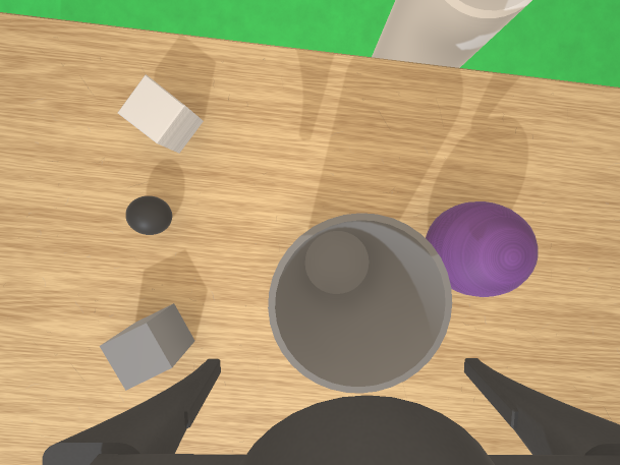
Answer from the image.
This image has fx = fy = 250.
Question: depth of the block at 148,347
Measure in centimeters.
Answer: Roughly 17.0 cm

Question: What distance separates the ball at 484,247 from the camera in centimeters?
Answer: Roughly 14.1 cm

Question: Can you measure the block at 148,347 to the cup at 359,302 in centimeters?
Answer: Roughly 14.5 cm

